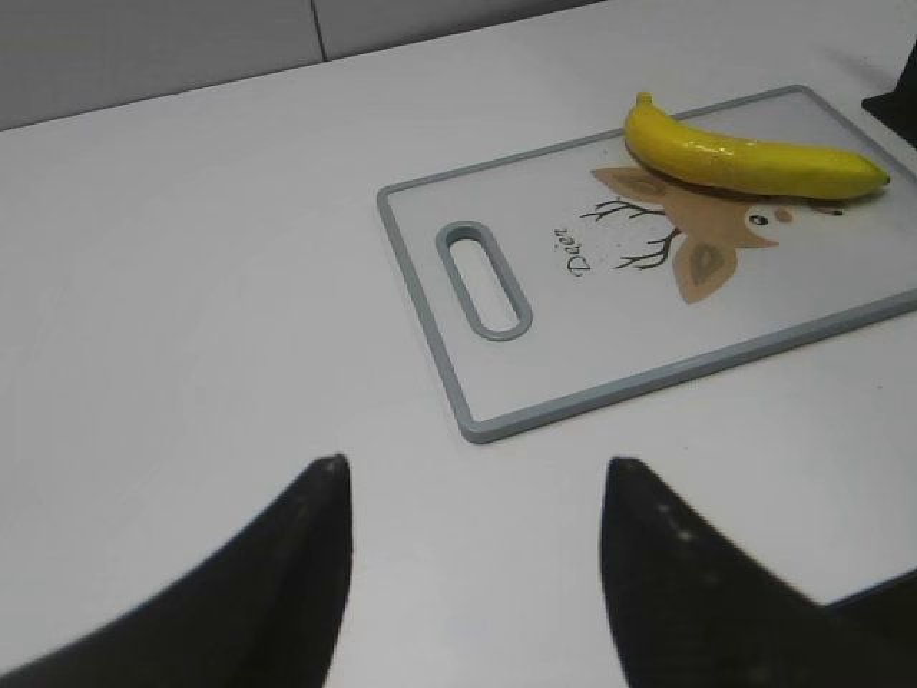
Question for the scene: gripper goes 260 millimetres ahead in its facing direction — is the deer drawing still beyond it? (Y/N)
Y
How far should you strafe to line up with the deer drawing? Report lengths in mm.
166 millimetres right
